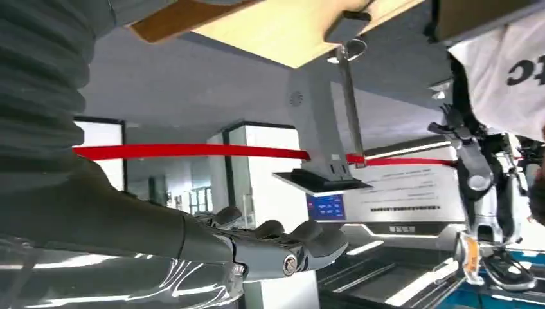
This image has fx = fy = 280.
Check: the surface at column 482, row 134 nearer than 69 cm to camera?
no

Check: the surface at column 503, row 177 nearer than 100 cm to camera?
no

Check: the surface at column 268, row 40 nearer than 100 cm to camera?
yes

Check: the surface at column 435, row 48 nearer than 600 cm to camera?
yes

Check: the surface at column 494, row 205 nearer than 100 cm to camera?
no

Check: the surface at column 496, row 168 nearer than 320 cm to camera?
yes

